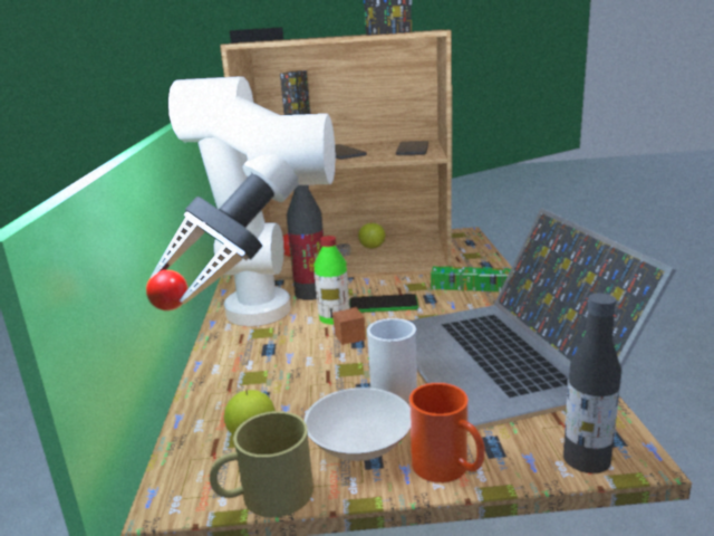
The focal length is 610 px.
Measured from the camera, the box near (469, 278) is 1309 mm away.
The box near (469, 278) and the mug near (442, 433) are 608 mm apart.
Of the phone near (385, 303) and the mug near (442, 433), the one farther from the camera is the phone.
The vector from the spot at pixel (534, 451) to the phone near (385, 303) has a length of 515 mm.
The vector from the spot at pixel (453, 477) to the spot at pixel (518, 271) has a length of 519 mm.
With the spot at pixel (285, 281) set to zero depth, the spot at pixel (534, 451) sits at -613 mm.
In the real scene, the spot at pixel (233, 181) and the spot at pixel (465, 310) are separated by 511 mm, point to point.
